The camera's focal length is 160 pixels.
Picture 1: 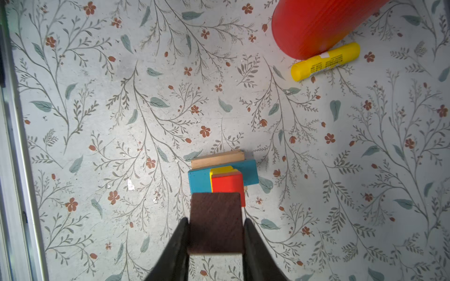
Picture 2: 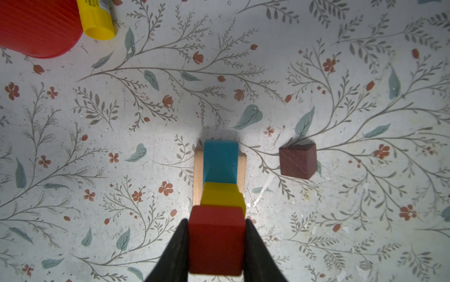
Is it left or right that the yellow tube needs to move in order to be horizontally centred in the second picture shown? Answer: Right.
